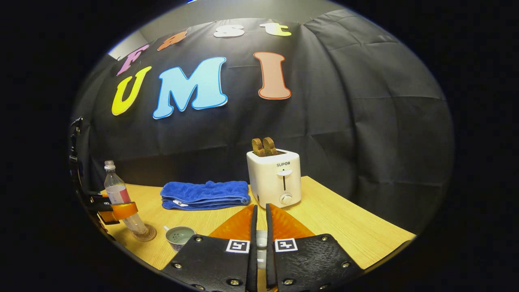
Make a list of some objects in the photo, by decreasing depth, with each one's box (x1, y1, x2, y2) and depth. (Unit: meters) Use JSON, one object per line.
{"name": "colorful letter cutout", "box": [253, 52, 291, 99], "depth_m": 0.506}
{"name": "colorful letter cutout", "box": [153, 57, 227, 119], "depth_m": 0.434}
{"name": "bread slice", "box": [263, 137, 278, 156], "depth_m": 0.371}
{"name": "bread slice", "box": [252, 138, 266, 157], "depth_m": 0.366}
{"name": "blue towel", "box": [161, 181, 250, 210], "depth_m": 0.355}
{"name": "white toaster", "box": [247, 149, 301, 208], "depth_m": 0.288}

